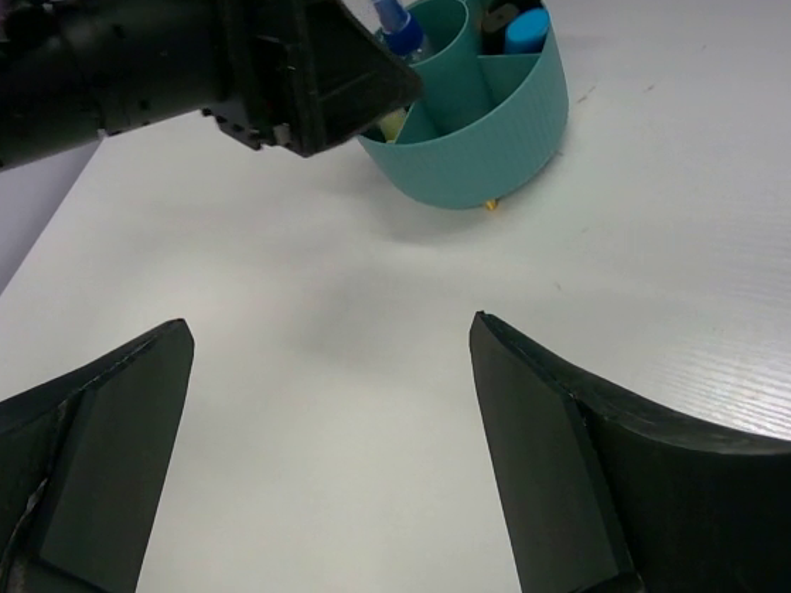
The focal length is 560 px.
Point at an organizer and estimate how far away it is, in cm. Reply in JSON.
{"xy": [483, 129], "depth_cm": 33.2}
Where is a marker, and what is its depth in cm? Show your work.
Location: (527, 33)
Opposite edges: (507, 31), (548, 31)
Apparent span = 548 − 507 = 41 px
Actual span ≈ 2.3 cm
Depth = focal length × actual span ÷ apparent span = 560 × 2.3 ÷ 41 = 31.4 cm
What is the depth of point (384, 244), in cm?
44.1
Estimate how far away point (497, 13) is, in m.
0.333
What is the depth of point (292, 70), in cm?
22.5
